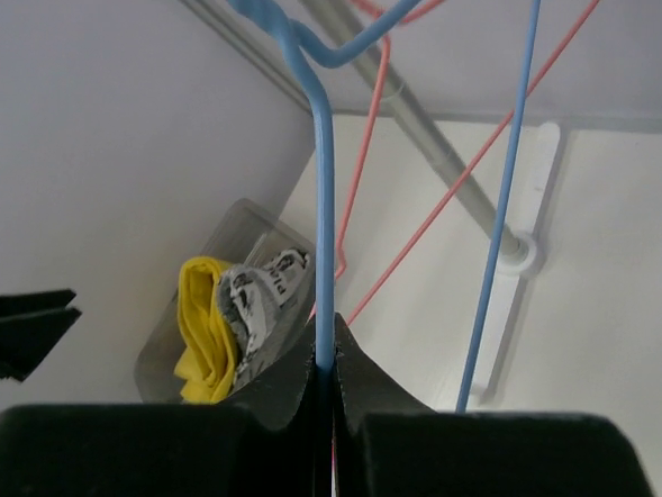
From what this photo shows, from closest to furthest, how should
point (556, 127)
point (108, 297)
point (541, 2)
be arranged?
point (541, 2), point (556, 127), point (108, 297)

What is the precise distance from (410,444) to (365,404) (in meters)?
0.05

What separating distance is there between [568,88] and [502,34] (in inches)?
4.37

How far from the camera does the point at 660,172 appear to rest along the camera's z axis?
1.584ft

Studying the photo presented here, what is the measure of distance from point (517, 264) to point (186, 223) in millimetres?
624

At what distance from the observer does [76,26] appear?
0.68 meters

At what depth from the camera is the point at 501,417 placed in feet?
0.11

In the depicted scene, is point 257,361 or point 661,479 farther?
point 257,361

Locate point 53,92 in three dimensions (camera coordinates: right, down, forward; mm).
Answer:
(-430, -241, 685)

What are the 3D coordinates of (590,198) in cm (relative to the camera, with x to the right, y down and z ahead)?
(31.0, -6.0, 52.1)

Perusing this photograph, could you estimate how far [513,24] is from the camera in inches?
19.48

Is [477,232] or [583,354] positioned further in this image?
[477,232]

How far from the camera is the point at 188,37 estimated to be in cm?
78.8

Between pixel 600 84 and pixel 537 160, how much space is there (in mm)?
106

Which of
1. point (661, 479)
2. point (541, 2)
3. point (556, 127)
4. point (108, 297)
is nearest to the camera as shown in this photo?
point (661, 479)

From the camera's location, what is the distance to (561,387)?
1.507 feet

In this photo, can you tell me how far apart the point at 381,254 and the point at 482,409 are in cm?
28.0

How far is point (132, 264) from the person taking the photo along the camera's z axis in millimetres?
829

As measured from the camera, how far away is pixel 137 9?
0.73 m

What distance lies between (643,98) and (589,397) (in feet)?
1.12

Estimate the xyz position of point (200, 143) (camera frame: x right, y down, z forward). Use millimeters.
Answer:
(-250, -201, 851)

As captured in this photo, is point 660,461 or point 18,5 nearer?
point 660,461

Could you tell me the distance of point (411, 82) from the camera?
0.70 m
